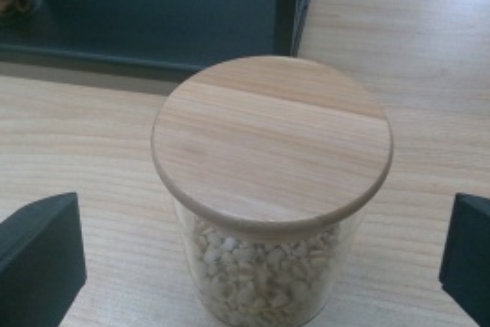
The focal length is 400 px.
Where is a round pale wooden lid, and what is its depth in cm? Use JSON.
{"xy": [273, 138], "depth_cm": 10.4}
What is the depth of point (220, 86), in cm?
11.8
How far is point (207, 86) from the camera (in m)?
0.118
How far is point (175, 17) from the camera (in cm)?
28.6
